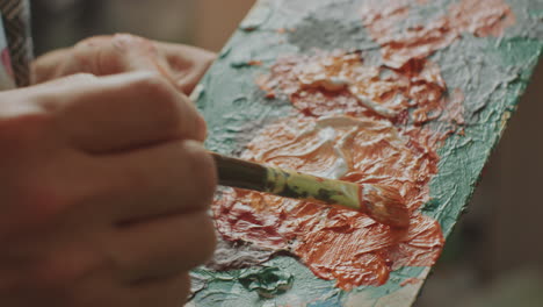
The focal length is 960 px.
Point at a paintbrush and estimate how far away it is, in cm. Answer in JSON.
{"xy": [313, 190], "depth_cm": 31.8}
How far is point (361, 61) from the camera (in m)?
0.398
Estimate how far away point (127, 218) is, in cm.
25.7
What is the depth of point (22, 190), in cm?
24.4
